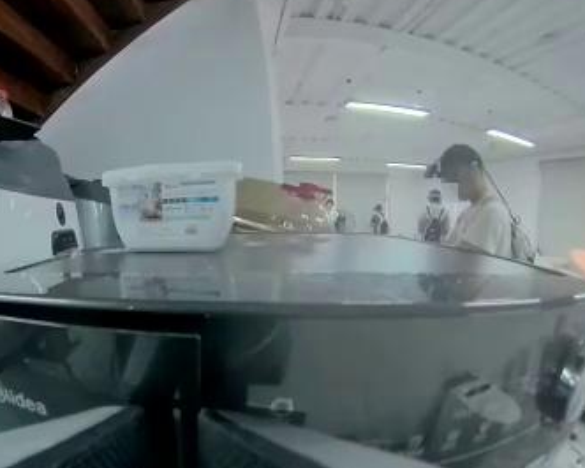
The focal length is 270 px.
Query: Could you tell me how far apart the point at (365,76) and the point at (332,136) really are? Answer in a sentence.
Result: The direct distance between the point at (365,76) and the point at (332,136) works out to 1.55 m.
Query: What is the distance between the camera and the point at (180,69)? Answer in a sentence.
Result: The point at (180,69) lies at roughly 1.36 m from the camera.
Query: Where along the depth axis is the point at (390,83), counting from the camera? Answer in a sentence.
Result: By my estimate, the point at (390,83) is 3.28 m from the camera.
Query: Does the point at (20,127) appear closer to the camera than the point at (335,321) in this picture? Answer yes or no.
Result: No
Query: What's the depth of the point at (332,136) in this frame? Use a full sentence.
Result: The camera's distance to the point at (332,136) comes out to 4.65 m.
